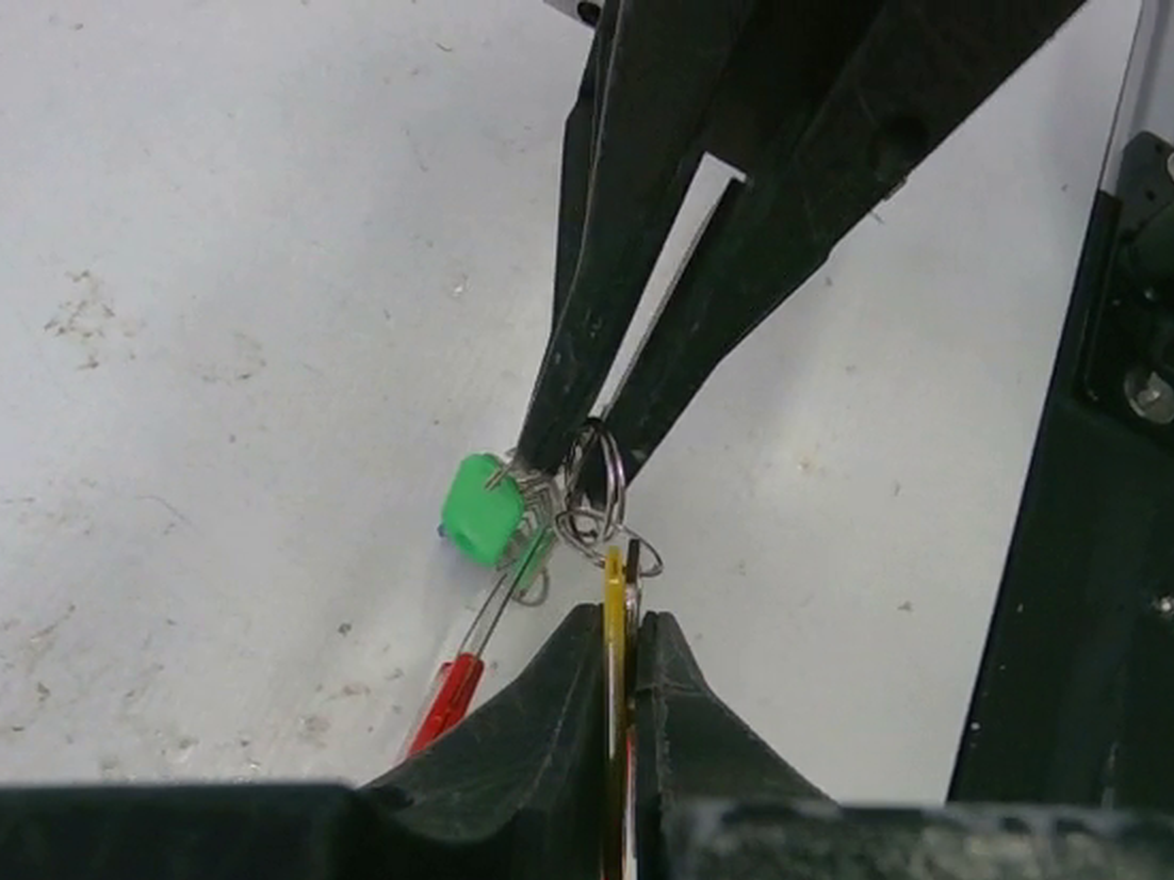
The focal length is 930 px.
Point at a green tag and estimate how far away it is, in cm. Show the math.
Pixel: (480, 516)
Edge pixels: (451, 492), (518, 525)
Size in pixels = sqrt((518 - 451)^2 + (525 - 492)^2) = 75 px
Real size: about 2.6 cm
Depth = focal length * real size / size in pixels = 930 * 2.6 / 75 = 32.2 cm
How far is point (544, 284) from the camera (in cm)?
37.0
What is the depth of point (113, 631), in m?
0.280
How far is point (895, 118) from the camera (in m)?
0.128
